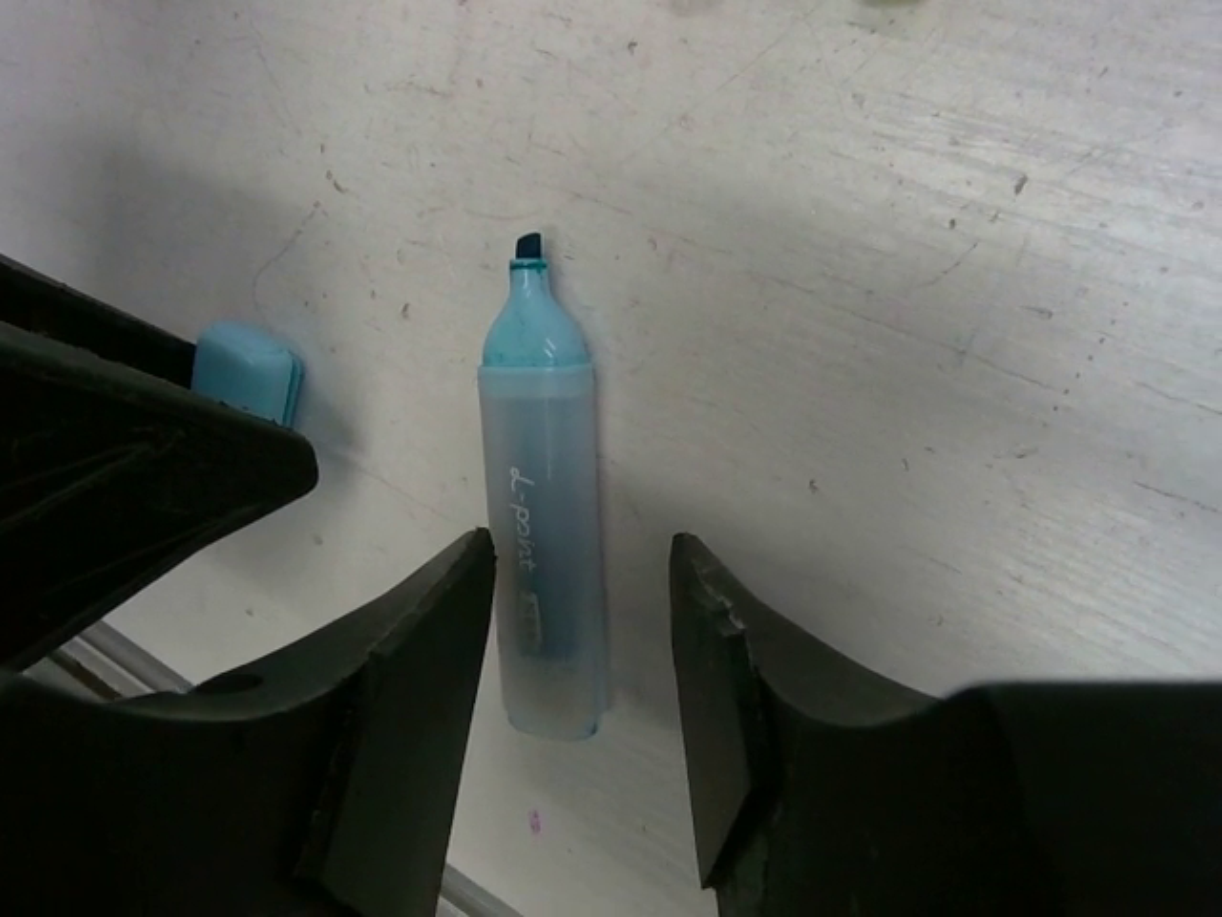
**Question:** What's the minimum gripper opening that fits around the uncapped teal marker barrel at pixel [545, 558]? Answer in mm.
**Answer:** Somewhere near 23 millimetres.

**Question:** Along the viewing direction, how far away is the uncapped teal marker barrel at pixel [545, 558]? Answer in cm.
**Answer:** That's 14.7 centimetres.

